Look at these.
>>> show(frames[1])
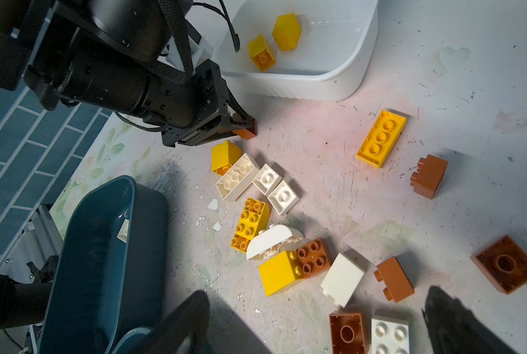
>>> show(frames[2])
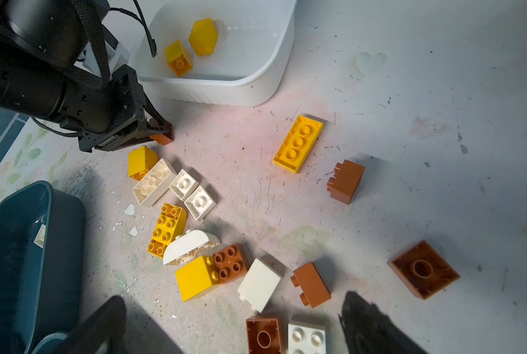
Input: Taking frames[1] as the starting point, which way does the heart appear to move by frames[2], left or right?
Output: Left
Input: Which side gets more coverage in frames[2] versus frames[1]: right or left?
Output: Right
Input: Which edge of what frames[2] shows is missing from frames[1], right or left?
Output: Right
